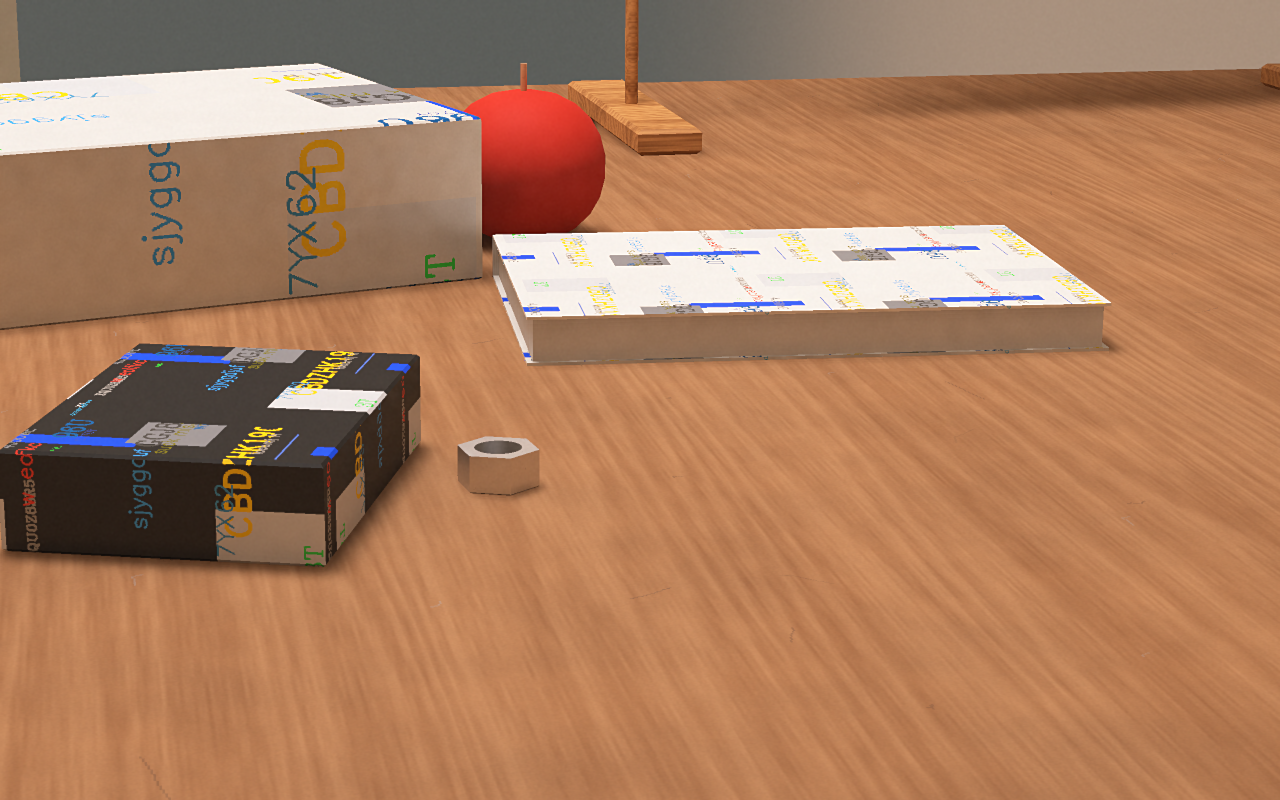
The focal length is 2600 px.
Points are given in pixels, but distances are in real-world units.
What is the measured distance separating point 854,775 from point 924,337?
1.115ft

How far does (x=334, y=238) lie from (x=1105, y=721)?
0.436 m

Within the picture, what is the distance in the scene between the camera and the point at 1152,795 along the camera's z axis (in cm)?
49.9

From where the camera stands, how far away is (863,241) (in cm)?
92.5

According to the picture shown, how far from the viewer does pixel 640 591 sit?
61.0 centimetres

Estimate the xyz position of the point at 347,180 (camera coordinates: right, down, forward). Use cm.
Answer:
(-10.1, -7.6, 89.9)

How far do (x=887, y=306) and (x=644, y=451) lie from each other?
0.137m

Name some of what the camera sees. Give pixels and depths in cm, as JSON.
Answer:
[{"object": "nut", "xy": [498, 465], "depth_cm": 68.0}, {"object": "book", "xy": [789, 295], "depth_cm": 84.1}]

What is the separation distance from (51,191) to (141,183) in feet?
0.100

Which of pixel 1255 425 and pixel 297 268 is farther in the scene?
pixel 297 268

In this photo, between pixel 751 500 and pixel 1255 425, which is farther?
pixel 1255 425

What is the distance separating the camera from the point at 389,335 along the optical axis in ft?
2.791

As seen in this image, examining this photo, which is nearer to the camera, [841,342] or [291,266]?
[841,342]

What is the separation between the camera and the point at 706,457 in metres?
0.718

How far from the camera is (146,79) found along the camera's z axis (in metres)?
0.999

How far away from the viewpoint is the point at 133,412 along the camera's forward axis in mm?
661

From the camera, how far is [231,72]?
1.019 meters

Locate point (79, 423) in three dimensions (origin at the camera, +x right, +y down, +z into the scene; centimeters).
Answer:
(-14.0, 0.6, 65.1)
